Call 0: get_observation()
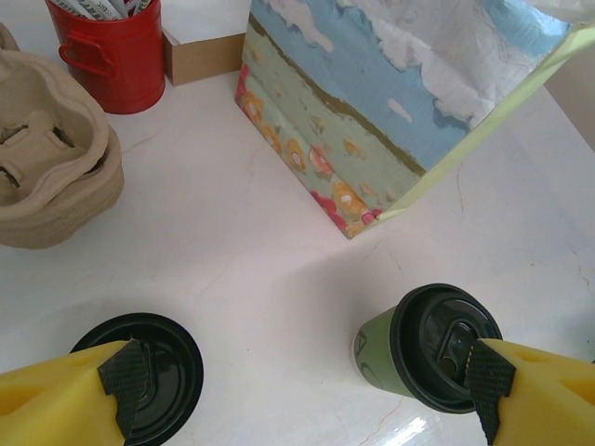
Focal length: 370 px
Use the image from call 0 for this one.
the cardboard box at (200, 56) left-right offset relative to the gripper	10.9 cm to the left
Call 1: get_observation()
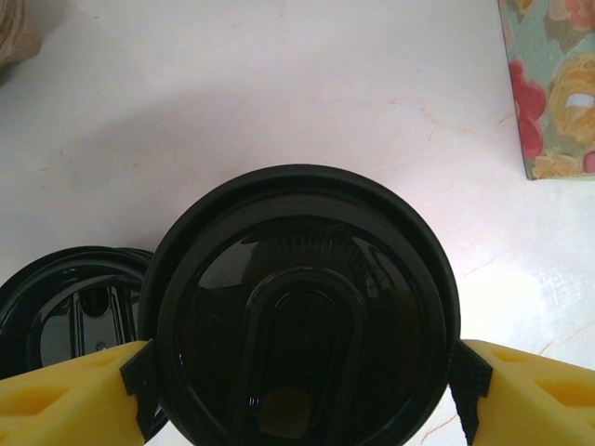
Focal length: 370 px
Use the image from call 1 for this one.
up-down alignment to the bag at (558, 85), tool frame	5.6 cm up
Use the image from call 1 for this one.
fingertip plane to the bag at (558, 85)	11.7 cm
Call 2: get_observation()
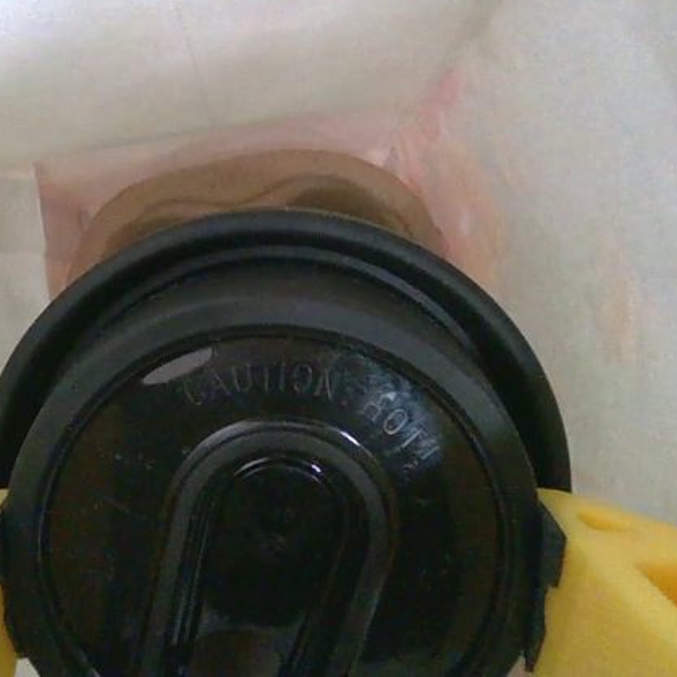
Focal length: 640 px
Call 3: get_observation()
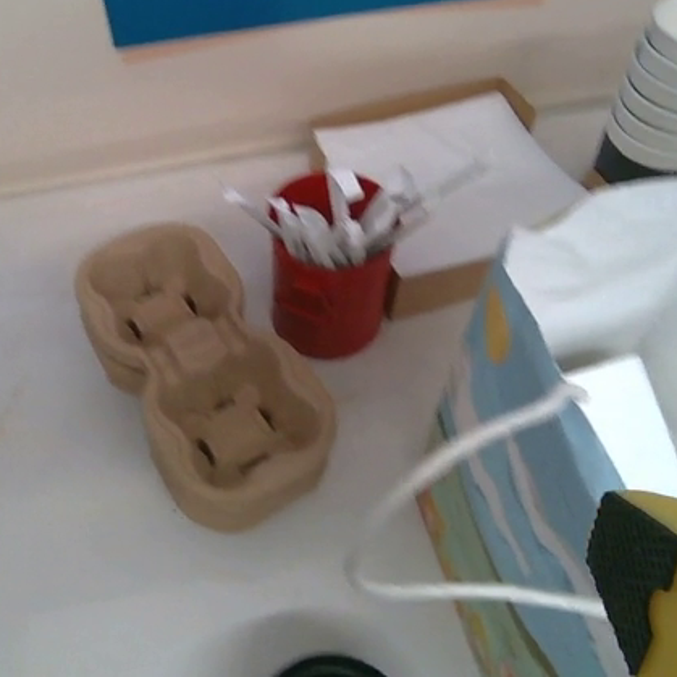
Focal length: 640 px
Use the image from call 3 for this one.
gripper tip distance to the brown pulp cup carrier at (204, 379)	31.6 cm
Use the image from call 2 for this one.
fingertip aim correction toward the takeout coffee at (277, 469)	0.1 cm to the right / 1.6 cm up
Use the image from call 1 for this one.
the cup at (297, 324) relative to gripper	0.2 cm to the left / 1.1 cm up / 0.0 cm back
